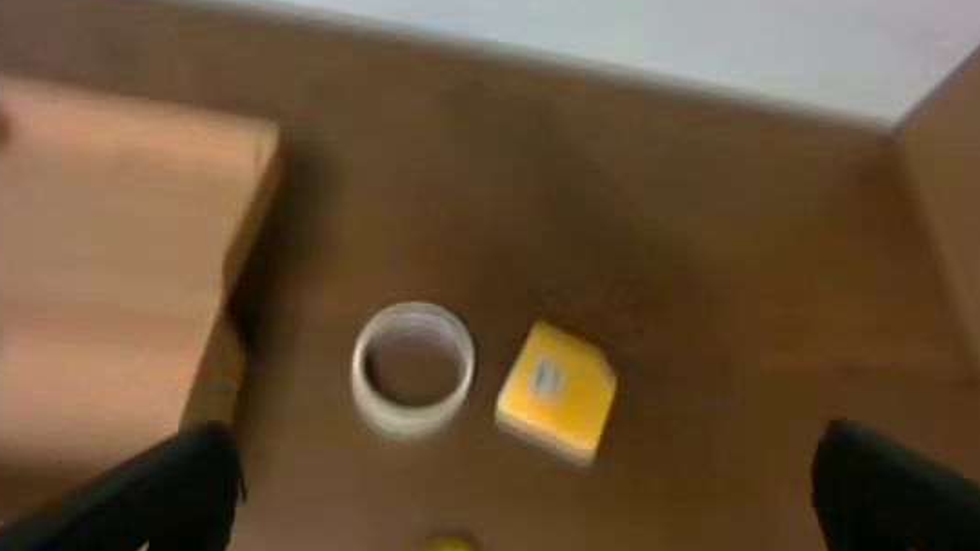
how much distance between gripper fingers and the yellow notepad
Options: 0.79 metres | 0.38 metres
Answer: 0.38 metres
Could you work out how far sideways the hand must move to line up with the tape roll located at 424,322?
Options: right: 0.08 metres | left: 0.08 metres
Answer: left: 0.08 metres
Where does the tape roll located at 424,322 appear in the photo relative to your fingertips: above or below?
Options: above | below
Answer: above
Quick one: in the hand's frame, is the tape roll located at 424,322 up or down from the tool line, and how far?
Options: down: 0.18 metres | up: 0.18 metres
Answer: down: 0.18 metres
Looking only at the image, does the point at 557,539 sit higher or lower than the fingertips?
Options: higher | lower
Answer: lower
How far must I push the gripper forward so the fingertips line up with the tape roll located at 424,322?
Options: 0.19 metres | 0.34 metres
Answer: 0.34 metres
